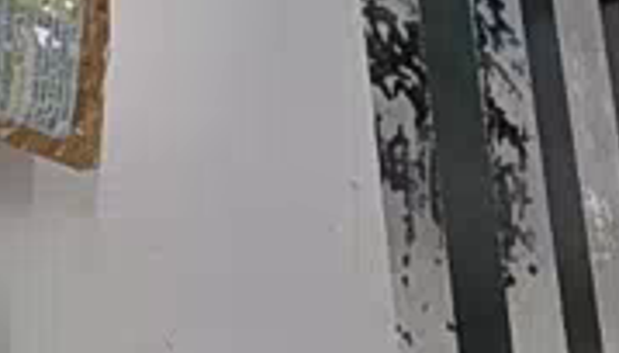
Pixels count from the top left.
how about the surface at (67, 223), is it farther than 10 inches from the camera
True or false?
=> true
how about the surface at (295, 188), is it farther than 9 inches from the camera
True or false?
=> true
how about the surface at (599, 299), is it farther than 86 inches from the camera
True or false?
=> true
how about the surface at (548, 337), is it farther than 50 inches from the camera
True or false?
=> true
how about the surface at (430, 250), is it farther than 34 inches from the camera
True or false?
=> true
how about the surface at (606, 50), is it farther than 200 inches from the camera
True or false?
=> false
